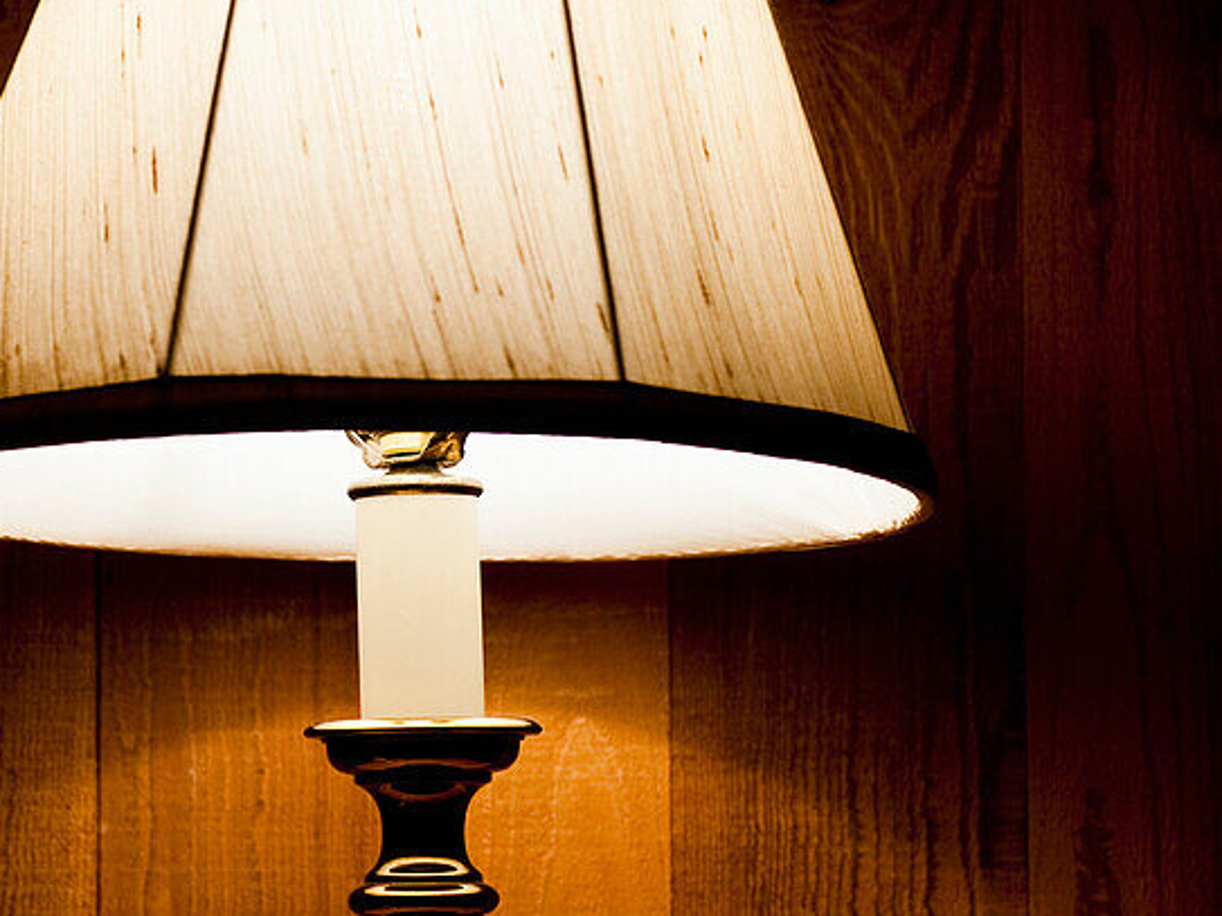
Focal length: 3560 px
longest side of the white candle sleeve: 62mm.
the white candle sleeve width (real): 31mm.
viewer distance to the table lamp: 787mm.
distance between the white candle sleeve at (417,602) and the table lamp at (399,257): 139mm.
